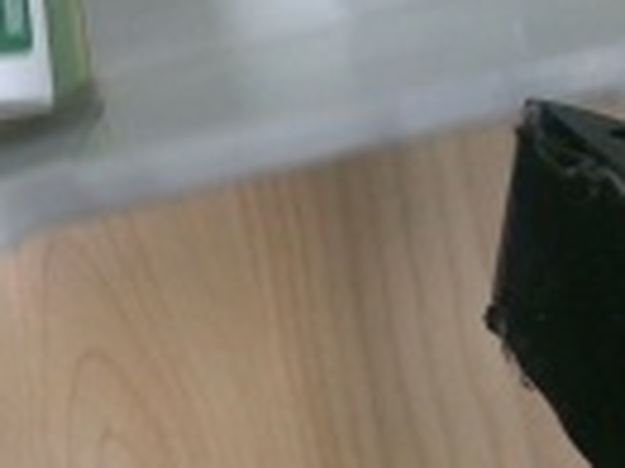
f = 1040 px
Along the camera's viewing axis, the spot at pixel (302, 265) is 26.1 cm out.
From the spot at pixel (307, 408) to the spot at pixel (302, 265) it is 3.7 cm.
The camera sees the spot at pixel (407, 11) at a depth of 25.3 cm.
Judging by eye, the spot at pixel (83, 398) is 25.9 cm from the camera.
Measured in 3D, the distance from the spot at pixel (388, 436) to the spot at pixel (207, 446) is 4.6 cm.
The spot at pixel (407, 11) and the spot at pixel (417, 308) are 7.3 cm apart.
The distance between the camera and the spot at pixel (207, 446) comes out to 26.7 cm.
From the lens, the spot at pixel (388, 436) is about 27.5 cm away.
